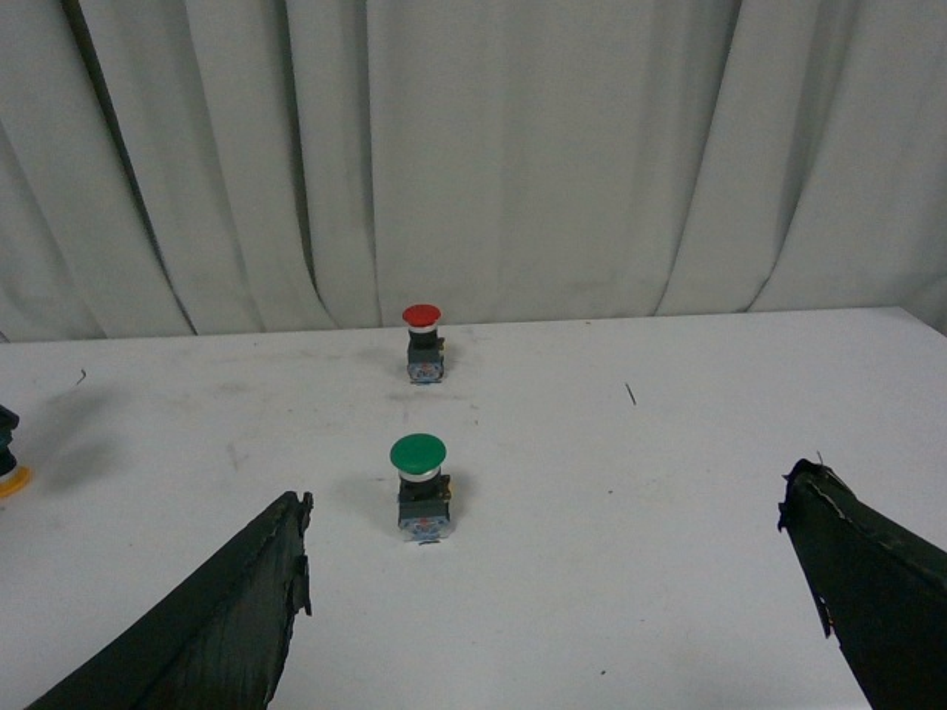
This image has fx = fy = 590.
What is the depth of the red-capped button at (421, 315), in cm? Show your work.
Real span ≈ 3.7 cm
Edge pixels: (403, 315), (440, 315)
Span in the image = 440 − 403 = 37 px
Distance from the camera = focal length × real span / span in the image = 590 × 3.7 / 37 = 59.0 cm
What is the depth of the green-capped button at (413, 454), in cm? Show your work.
Real span ≈ 3.7 cm
Edge pixels: (391, 454), (446, 454)
Span in the image = 446 − 391 = 55 px
Distance from the camera = focal length × real span / span in the image = 590 × 3.7 / 55 = 39.7 cm
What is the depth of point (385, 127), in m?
0.566
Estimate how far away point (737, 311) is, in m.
0.722
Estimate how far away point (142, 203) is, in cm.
62.5
